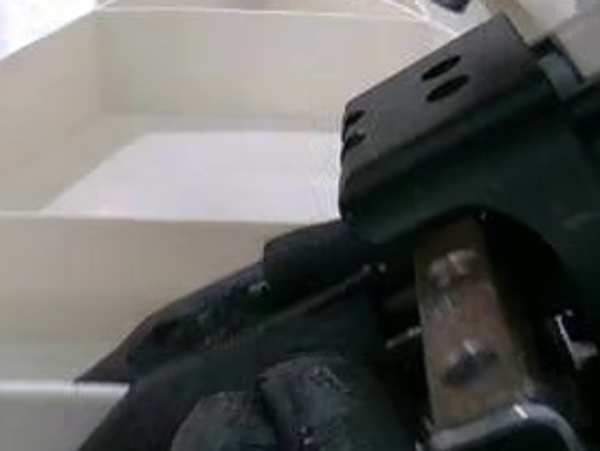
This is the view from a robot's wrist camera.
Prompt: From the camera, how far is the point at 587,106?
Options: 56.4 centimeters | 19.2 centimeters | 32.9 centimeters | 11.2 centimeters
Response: 11.2 centimeters

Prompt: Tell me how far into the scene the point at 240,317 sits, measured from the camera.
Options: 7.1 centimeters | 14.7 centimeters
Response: 14.7 centimeters

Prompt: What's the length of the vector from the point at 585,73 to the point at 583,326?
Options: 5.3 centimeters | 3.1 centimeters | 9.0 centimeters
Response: 3.1 centimeters

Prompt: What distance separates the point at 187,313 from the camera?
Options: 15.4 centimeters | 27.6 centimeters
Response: 15.4 centimeters

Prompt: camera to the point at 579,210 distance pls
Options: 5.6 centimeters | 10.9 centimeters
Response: 10.9 centimeters

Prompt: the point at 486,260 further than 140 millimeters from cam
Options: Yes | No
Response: No

